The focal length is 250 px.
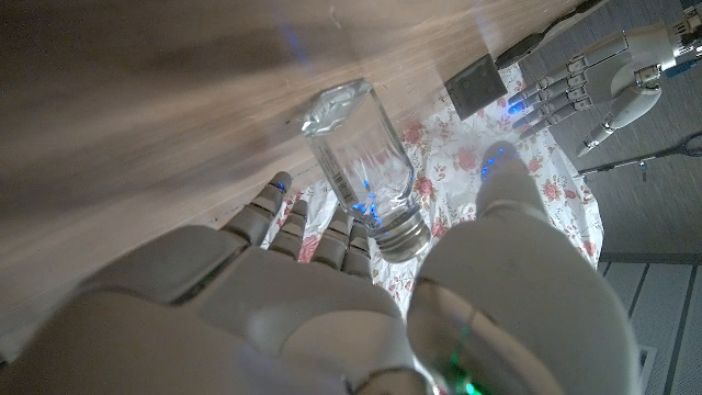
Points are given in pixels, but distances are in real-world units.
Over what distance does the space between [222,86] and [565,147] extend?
232.1cm

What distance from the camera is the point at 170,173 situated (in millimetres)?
115

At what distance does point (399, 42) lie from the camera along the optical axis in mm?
126

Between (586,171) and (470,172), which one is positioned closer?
(470,172)

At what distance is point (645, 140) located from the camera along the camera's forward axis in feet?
4.831

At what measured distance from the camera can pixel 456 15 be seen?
0.449 feet

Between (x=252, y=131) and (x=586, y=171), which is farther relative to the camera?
(x=586, y=171)

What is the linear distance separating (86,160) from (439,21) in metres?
0.158

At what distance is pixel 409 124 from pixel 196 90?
1.985 feet

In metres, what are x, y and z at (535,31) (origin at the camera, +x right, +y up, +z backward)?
(0.278, 0.249, -0.378)

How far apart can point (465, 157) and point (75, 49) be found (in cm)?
90.2

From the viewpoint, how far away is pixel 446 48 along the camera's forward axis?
0.185 m

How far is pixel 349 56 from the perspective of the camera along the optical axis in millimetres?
109

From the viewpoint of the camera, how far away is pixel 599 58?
0.377 metres

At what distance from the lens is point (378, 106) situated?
0.148 m

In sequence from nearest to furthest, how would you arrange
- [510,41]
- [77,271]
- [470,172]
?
[77,271], [510,41], [470,172]

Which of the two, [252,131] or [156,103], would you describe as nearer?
[156,103]

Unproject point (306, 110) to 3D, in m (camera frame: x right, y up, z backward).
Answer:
(-0.028, 0.050, -0.139)

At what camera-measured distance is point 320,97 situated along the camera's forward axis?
0.133m

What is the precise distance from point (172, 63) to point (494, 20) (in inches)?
8.66

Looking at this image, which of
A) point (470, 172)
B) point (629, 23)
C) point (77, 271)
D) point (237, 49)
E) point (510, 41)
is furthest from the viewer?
point (629, 23)

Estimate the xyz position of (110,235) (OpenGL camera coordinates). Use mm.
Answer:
(-142, -16, -143)

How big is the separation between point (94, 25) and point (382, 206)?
117mm
